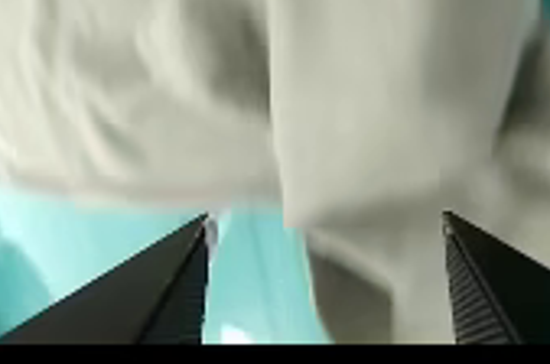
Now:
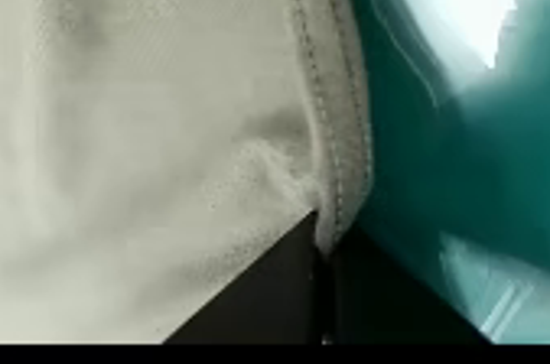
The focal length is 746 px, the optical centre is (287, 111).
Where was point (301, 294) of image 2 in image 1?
on the gripper
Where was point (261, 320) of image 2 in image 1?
on the gripper
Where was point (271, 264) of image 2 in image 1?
on the gripper
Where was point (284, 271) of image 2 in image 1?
on the gripper
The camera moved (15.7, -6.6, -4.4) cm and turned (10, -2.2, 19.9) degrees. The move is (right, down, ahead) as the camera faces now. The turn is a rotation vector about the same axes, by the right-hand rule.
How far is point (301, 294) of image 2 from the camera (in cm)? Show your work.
Same point in image 1: it moves with the camera, so can't triangulate
Depth by eye ~ 12.3 cm
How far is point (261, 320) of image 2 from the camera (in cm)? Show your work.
Same point in image 1: it moves with the camera, so can't triangulate
Depth by eye ~ 11.2 cm
